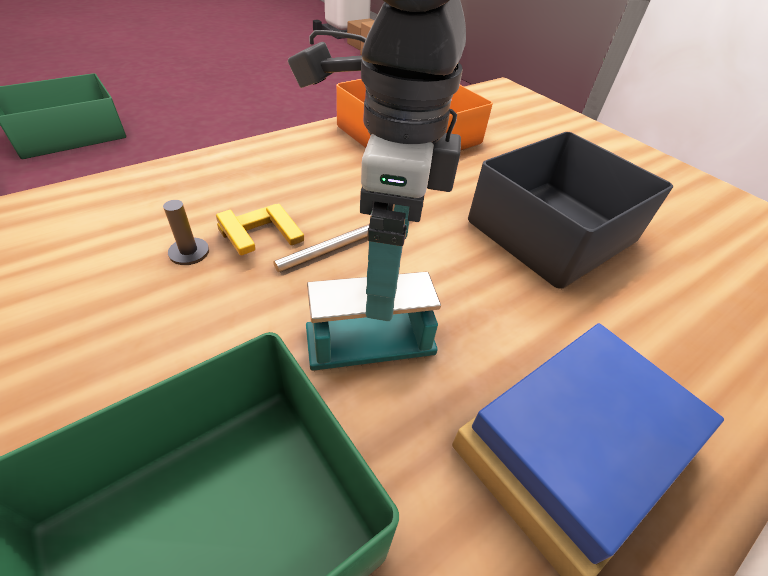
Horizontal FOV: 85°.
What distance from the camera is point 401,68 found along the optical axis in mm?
265

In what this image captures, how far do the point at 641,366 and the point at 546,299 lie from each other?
160mm

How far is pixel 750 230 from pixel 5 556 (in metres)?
0.981

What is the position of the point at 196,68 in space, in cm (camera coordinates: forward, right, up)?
(280.4, -124.7, 145.9)

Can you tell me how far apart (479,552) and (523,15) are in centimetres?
289.1

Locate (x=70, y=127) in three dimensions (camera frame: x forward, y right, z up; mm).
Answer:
(1955, -1454, 744)

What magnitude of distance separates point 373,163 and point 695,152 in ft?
8.202

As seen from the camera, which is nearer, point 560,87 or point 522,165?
point 522,165

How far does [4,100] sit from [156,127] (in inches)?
25.54

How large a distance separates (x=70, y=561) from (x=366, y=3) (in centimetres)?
395.8

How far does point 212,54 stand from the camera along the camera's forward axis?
3.000 m

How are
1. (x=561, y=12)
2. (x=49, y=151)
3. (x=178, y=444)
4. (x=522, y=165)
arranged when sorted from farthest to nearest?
(x=561, y=12), (x=49, y=151), (x=522, y=165), (x=178, y=444)

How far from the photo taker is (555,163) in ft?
2.302

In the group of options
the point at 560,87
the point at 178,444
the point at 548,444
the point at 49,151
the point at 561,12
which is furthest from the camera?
the point at 560,87

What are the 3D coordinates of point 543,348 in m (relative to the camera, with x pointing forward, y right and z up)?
(0.489, 0.185, -0.070)

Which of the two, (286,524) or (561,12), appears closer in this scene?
(286,524)

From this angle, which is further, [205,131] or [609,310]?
[205,131]

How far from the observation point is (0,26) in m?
3.066

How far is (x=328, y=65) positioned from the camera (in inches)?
12.12

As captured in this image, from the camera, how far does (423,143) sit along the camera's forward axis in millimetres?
302

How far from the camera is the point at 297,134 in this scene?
798 mm

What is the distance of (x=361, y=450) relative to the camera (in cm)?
39.0

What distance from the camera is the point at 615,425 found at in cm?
35.6
